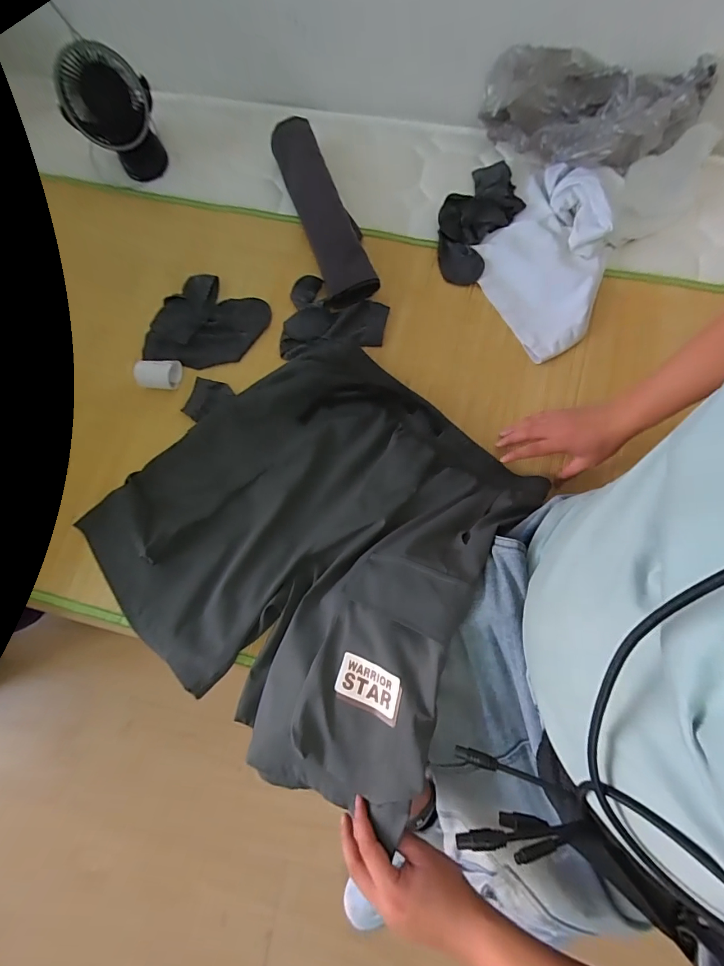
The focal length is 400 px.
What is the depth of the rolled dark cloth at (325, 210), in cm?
69.4
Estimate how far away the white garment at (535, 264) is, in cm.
64.7
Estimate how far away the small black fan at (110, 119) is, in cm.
71.7
